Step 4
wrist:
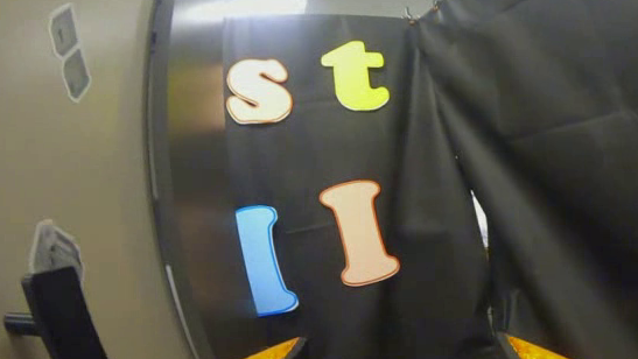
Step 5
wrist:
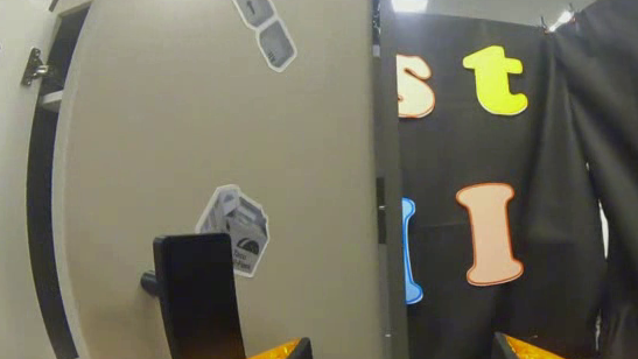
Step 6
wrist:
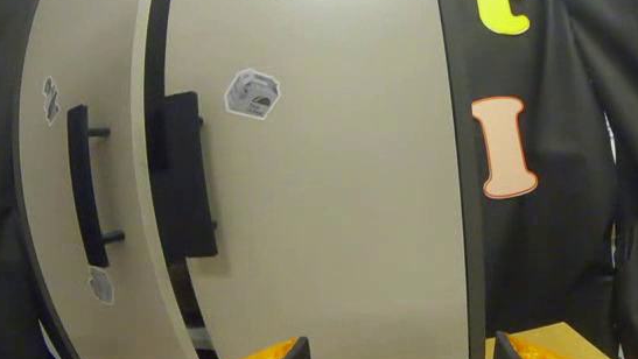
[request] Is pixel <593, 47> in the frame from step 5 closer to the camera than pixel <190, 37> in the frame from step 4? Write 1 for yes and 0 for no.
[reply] 0
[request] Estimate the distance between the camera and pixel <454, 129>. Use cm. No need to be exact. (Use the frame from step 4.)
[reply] 102 cm
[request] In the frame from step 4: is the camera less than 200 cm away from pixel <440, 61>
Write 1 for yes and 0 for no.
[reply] 1
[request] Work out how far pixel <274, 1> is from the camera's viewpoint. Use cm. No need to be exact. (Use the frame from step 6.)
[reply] 26 cm
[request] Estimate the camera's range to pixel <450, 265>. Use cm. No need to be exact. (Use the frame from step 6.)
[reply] 30 cm
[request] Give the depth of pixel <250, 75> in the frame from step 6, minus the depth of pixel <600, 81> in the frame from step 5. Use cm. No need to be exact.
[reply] -55 cm
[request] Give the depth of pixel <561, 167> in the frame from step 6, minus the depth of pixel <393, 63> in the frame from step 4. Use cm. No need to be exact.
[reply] -33 cm
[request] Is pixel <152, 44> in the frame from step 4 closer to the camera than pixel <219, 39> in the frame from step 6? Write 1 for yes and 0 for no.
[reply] 0
